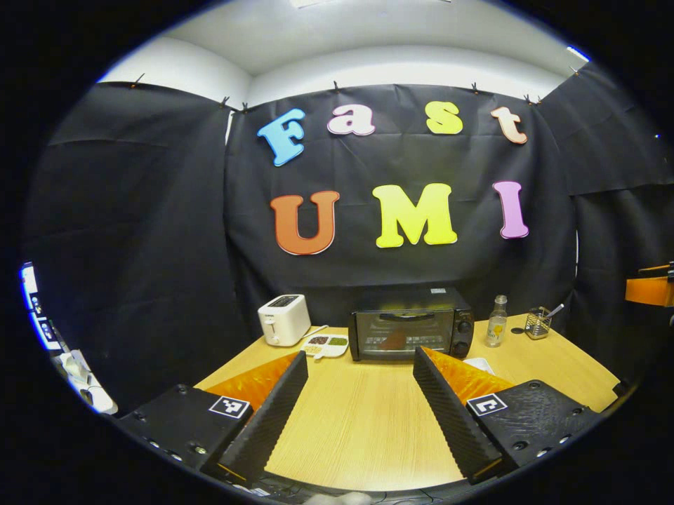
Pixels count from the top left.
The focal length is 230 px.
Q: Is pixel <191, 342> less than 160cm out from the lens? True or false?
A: True
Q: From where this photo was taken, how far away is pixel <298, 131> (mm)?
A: 929
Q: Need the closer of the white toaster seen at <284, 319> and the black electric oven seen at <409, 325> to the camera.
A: black electric oven
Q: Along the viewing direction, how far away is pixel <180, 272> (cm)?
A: 74.6
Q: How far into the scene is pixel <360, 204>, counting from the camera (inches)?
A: 35.3
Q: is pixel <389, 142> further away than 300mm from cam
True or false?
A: True
